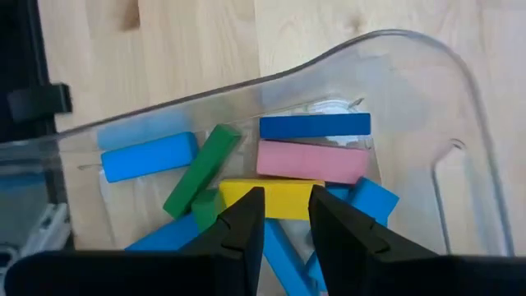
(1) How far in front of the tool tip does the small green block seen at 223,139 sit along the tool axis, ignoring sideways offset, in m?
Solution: 0.085 m
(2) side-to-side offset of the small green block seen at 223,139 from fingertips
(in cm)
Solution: 4.0 cm to the left
